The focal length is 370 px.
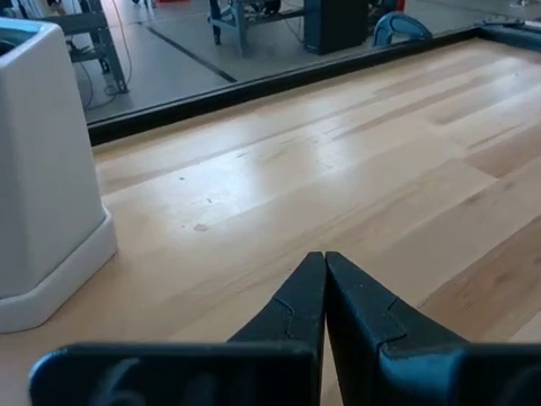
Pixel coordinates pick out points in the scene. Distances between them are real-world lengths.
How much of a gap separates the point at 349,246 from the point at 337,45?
141.44 inches

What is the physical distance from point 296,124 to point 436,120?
0.154 meters

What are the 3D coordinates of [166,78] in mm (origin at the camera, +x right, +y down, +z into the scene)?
(-838, -1008, 3010)

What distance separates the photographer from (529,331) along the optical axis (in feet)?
0.617

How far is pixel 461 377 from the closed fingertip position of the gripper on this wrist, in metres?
0.073

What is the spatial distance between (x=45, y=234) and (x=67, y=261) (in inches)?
1.14

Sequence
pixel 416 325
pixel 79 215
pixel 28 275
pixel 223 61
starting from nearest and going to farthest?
pixel 416 325
pixel 28 275
pixel 79 215
pixel 223 61

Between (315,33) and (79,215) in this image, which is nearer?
(79,215)

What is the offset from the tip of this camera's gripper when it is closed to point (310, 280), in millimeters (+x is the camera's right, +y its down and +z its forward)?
(-8, -2, -26)

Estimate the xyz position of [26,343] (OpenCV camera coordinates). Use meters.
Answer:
(-0.136, 0.079, 0.211)

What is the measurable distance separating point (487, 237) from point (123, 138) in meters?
0.361

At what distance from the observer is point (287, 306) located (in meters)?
0.070

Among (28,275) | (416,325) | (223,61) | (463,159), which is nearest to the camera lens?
(416,325)

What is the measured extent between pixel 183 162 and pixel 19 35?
0.160m

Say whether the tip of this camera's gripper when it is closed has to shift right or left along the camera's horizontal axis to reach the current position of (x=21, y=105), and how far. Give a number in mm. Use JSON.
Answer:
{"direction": "left", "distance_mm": 127}

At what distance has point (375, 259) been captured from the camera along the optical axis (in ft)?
0.783

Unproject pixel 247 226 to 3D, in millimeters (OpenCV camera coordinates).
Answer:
(-17, 17, 275)

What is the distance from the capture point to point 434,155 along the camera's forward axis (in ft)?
1.104

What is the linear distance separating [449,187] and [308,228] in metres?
0.128

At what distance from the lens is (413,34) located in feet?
1.917

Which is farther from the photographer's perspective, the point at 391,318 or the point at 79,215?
the point at 79,215

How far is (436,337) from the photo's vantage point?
0.189ft

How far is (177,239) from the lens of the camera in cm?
26.9

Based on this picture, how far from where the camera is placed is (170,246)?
10.41 inches

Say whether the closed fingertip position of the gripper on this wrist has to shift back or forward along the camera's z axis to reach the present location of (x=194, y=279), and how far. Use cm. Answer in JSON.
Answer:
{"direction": "forward", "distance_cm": 13.0}

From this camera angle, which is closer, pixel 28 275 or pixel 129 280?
pixel 28 275

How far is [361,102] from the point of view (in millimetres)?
441
